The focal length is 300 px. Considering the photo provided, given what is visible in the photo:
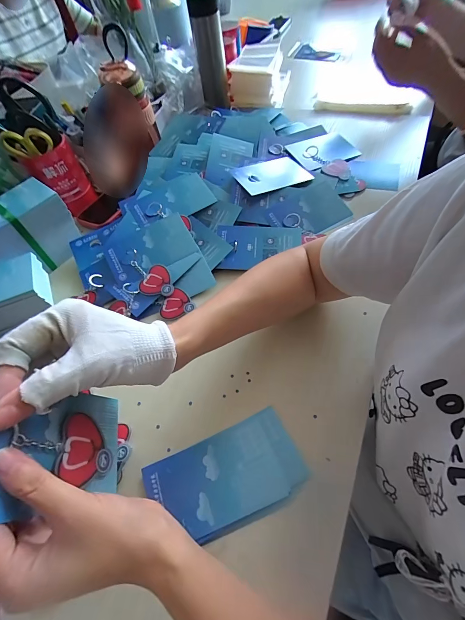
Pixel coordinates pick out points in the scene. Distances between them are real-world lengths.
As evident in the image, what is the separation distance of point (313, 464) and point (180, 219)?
1.300 feet

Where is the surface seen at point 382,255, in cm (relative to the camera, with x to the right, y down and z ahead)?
(13.6, -4.9, 27.5)

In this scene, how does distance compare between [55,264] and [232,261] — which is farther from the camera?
[55,264]

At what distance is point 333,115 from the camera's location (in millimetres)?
740

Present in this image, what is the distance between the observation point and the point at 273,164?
57.1 centimetres

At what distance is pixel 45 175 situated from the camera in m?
0.54

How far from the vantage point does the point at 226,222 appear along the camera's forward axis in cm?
49.5

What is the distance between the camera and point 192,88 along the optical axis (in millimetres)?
787

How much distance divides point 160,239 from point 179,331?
27.4 cm

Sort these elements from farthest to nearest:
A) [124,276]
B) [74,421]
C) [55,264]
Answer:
[55,264] > [124,276] > [74,421]

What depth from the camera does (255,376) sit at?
0.37 m

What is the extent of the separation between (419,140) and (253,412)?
2.513ft

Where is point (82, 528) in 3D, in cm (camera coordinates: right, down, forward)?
(-8.4, 12.3, 16.9)

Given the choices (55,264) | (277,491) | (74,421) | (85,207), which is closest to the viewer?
(74,421)

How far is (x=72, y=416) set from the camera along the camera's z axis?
0.22 metres

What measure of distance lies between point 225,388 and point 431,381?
8.42 inches

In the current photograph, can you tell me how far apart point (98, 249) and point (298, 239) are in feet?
1.10

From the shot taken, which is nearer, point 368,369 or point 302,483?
point 302,483

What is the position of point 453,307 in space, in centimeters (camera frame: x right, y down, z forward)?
(16.2, -0.2, 22.1)

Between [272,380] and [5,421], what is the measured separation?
0.27 metres

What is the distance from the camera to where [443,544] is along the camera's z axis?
0.23 meters

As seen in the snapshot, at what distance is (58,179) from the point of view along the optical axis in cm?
54.9
